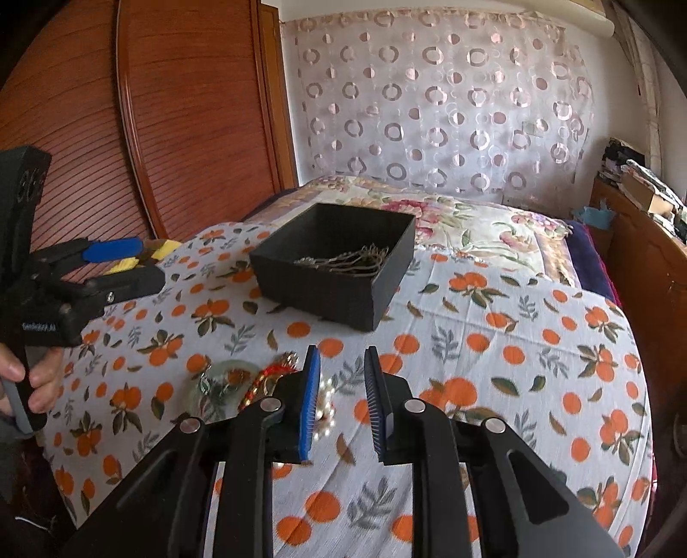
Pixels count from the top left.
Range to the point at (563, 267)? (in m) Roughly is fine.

Around 0.69 m

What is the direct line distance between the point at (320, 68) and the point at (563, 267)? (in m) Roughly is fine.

Around 2.11 m

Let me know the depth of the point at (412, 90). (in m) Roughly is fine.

Around 1.44 m

